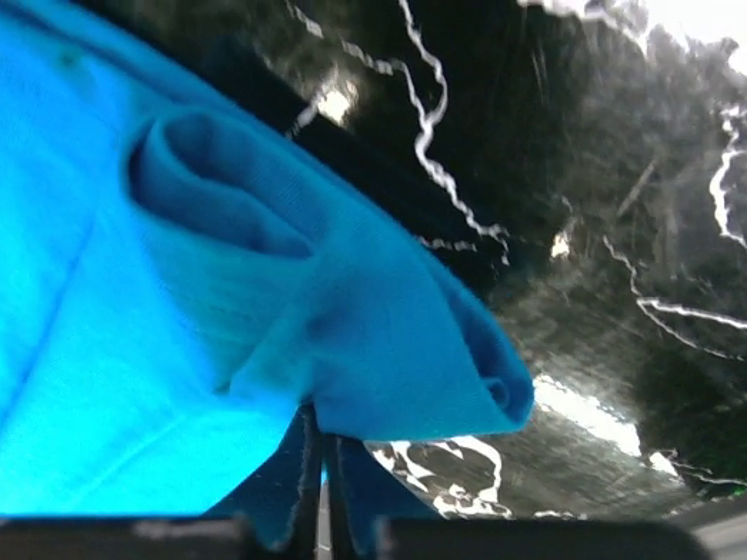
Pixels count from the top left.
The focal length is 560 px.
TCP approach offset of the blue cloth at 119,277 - 0.5 inches
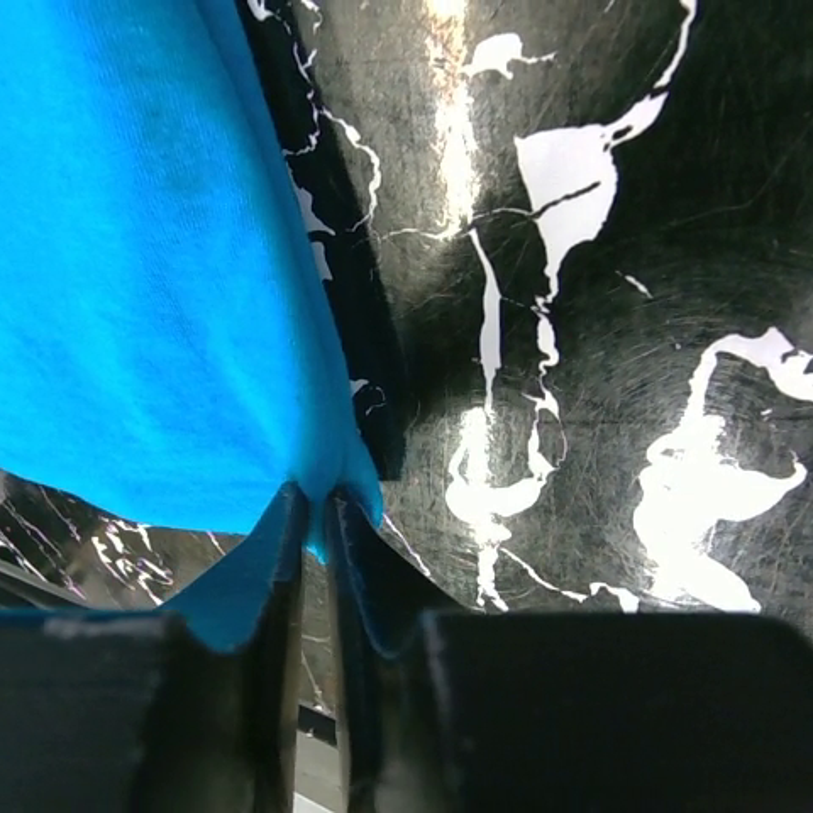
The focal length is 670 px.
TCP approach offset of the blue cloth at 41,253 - 1.1 inches
